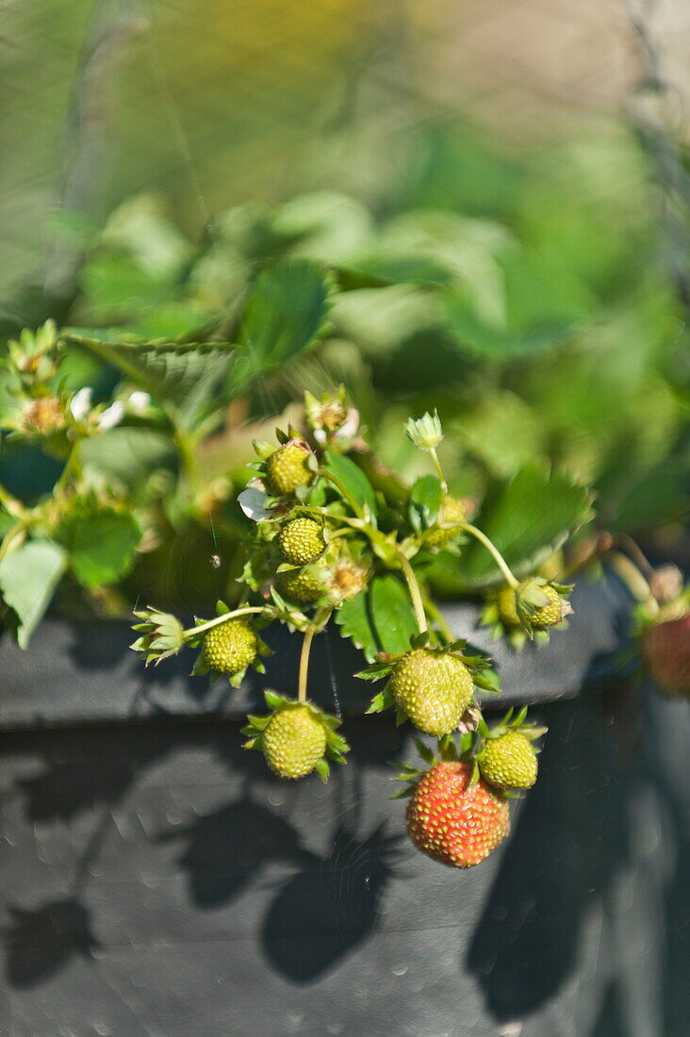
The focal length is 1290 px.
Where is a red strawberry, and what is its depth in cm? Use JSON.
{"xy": [455, 816], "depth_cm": 29.9}
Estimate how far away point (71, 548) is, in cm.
35.3
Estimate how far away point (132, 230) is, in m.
0.499
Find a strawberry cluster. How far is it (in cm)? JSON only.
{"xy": [370, 601], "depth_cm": 32.2}
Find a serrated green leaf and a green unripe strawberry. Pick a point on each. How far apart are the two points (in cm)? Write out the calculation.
Serrated green leaf: at (171, 370), depth ≈ 36.5 cm
Green unripe strawberry: at (432, 690), depth ≈ 28.9 cm
Offset across the image ≈ 10.6 cm
Depth offset = 36.5 - 28.9 = 7.6 cm
Straight-line distance = sqrt(offset across the image^2 + depth offset^2) = sqrt(10.6^2 + 7.6^2) = 13.0 cm
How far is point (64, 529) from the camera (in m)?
0.354
